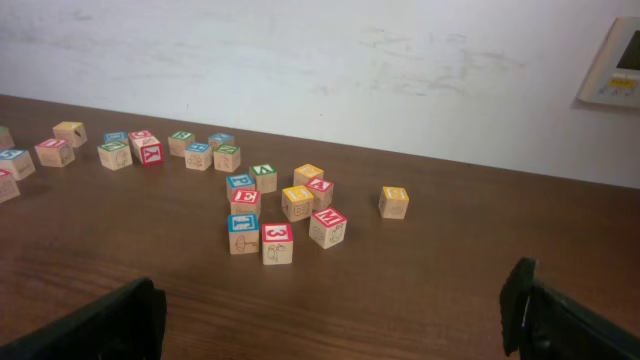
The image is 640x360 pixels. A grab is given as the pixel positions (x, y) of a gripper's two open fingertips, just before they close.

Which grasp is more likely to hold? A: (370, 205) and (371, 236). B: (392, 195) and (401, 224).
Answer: B

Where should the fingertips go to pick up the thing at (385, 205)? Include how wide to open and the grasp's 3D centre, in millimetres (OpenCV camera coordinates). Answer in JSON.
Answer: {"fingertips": [[372, 207], [409, 209]], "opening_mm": 51, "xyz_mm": [99, 40, 435]}

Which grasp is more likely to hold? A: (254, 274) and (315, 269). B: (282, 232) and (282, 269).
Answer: B

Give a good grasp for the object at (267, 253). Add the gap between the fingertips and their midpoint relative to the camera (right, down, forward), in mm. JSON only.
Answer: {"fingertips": [[247, 258], [306, 256]], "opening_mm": 60, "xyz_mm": [-41, 81, 335]}

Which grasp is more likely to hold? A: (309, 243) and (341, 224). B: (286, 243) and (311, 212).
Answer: A

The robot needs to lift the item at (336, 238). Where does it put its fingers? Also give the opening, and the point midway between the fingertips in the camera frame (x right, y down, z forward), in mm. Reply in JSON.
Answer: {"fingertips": [[300, 223], [338, 253]], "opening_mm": 64, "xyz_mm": [2, 67, 368]}

